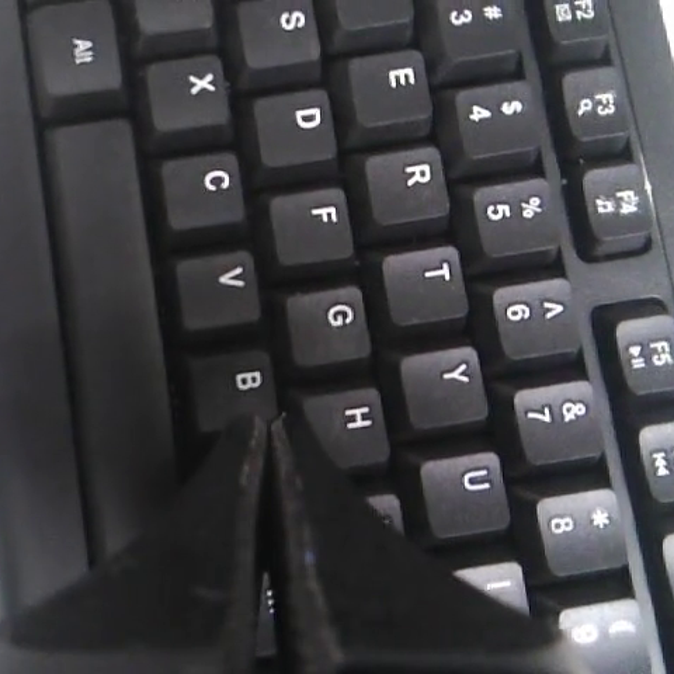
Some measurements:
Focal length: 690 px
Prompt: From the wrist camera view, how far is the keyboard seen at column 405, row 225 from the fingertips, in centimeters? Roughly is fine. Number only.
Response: 6

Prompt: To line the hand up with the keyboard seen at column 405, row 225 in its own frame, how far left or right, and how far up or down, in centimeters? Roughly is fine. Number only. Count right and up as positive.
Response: 3, 4

